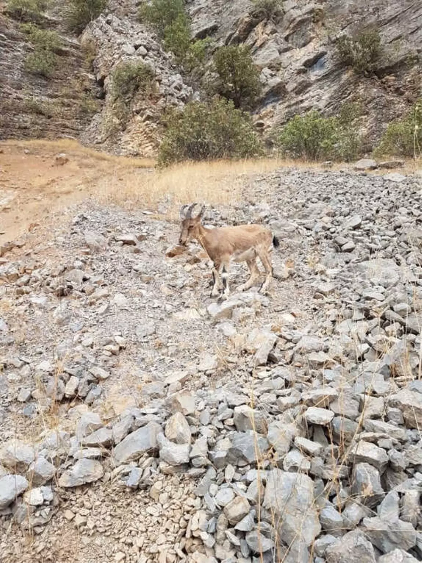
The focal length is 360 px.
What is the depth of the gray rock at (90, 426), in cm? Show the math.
Edge pixels: (76, 434), (100, 418)
True size ≈ 24.3 cm
Apparent size = sqrt((100 - 76)^2 + (434 - 418)^2) = 29 px
Distance from the camera = focal length * true size / apparent size = 360 * 24.3 / 29 = 301.7 cm
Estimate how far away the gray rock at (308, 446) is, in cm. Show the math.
Edge pixels: (294, 442), (322, 452)
True size ≈ 18.3 cm
Apparent size = sqrt((322 - 294)^2 + (452 - 442)^2) = 30 px
Distance from the camera = focal length * true size / apparent size = 360 * 18.3 / 30 = 219.6 cm
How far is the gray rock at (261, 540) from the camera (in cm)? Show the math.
Edge pixels: (246, 542), (273, 542)
True size ≈ 13.6 cm
Apparent size = 273 - 246 = 27 px
Distance from the camera = focal length * true size / apparent size = 360 * 13.6 / 27 = 181.3 cm
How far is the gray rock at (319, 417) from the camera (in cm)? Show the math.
Edge pixels: (304, 413), (333, 418)
True size ≈ 19.1 cm
Apparent size = sqrt((333 - 304)^2 + (418 - 413)^2) = 29 px
Distance from the camera = focal length * true size / apparent size = 360 * 19.1 / 29 = 237.1 cm
